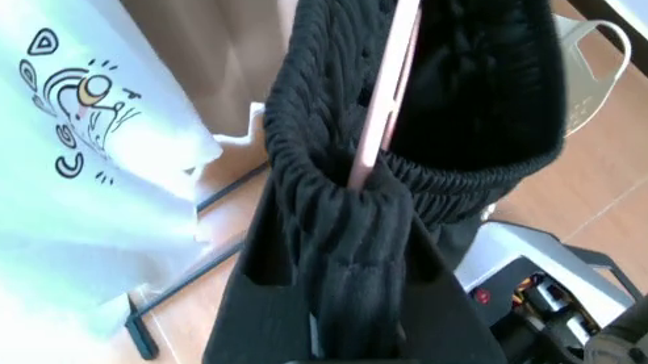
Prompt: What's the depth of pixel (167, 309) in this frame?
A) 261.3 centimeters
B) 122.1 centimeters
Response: B) 122.1 centimeters

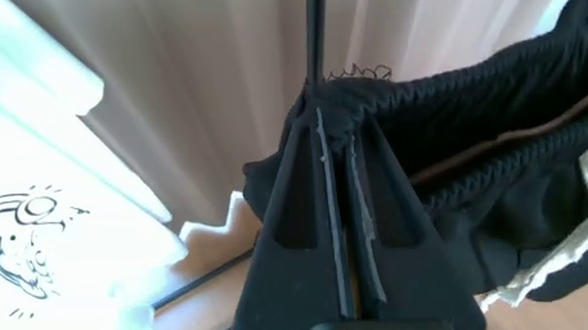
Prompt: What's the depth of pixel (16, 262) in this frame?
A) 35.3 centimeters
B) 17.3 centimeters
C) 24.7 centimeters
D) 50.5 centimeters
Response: D) 50.5 centimeters

